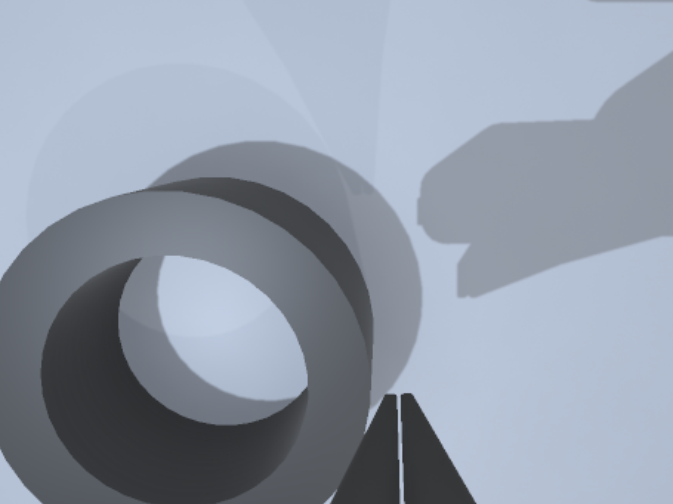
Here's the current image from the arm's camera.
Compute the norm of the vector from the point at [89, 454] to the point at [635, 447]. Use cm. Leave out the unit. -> 18.9
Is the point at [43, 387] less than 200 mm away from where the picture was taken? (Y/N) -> Y
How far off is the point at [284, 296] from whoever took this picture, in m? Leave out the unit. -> 0.160
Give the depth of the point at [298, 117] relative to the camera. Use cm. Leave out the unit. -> 19.6
